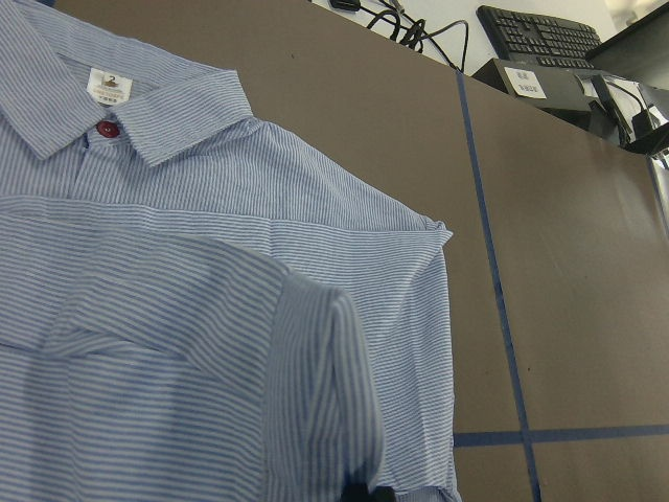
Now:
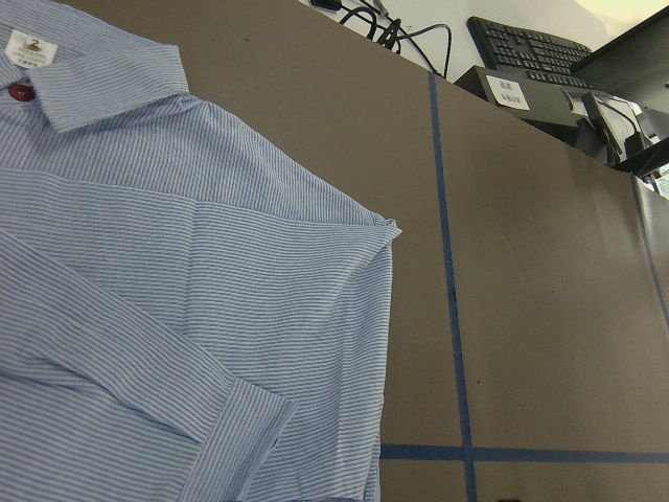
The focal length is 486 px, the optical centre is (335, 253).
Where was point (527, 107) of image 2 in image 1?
[544, 95]
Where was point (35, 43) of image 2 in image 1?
[112, 79]
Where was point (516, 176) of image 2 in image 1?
[544, 167]
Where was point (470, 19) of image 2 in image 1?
[480, 8]
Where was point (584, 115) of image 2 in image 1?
[595, 97]
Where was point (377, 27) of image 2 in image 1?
[401, 28]
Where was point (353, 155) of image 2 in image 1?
[399, 161]
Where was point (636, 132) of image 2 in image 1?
[642, 110]
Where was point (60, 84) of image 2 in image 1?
[141, 118]
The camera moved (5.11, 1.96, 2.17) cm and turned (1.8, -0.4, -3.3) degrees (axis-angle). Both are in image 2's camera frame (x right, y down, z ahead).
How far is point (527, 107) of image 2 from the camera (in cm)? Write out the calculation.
In image 1: (544, 95)
Lens distortion: small
Without the rotation = (544, 95) rotated by (-1.8, 0.4, 3.3) degrees = (554, 124)
Disparity in x = 554 - 527 = 27 px
Pixels from centre = 554 - 335 = 219 px
Depth = (focal length × move right - pixels from centre × move ahead) / disparity = (486 × 5.11 - 219 × 2.17) / 27 = (2483.46 - 475.23) / 27 = 2008.23 / 27 = 74.4 cm
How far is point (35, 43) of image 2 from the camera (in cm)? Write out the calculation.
In image 1: (112, 79)
Lens distortion: small
Without the rotation = (112, 79) rotated by (-1.8, 0.4, 3.3) degrees = (128, 84)
Disparity in x = 128 - 35 = 93 px
Pixels from centre = 128 - 335 = -207 px
Depth = (focal length × move right - pixels from centre × move ahead) / disparity = (486 × 5.11 - (-207) × 2.17) / 93 = (2483.46 - (-449.19)) / 93 = 2932.65 / 93 = 31.5 cm
